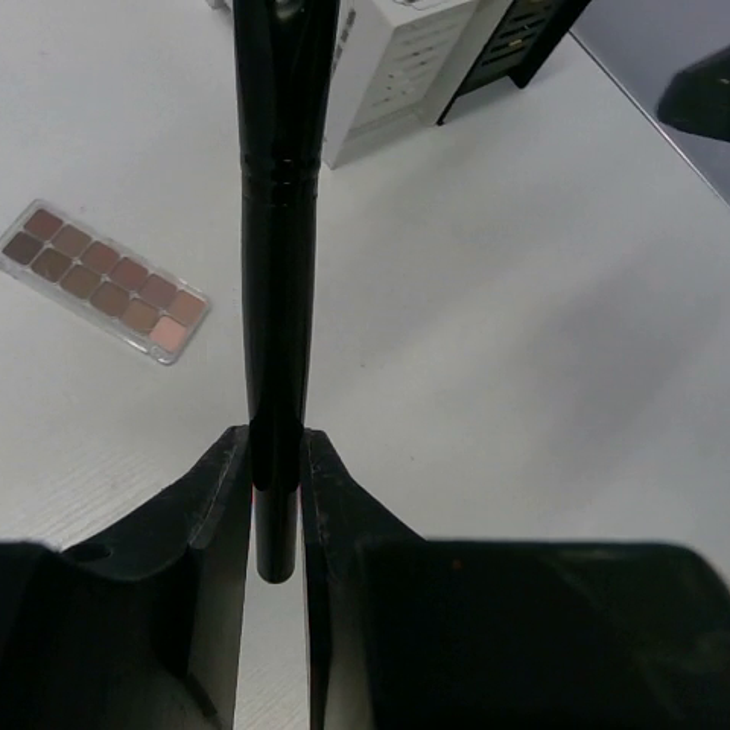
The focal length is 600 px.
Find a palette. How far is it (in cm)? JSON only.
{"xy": [50, 251], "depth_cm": 37.2}
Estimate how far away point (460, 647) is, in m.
0.031
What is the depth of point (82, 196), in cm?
39.2
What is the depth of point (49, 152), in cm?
39.7
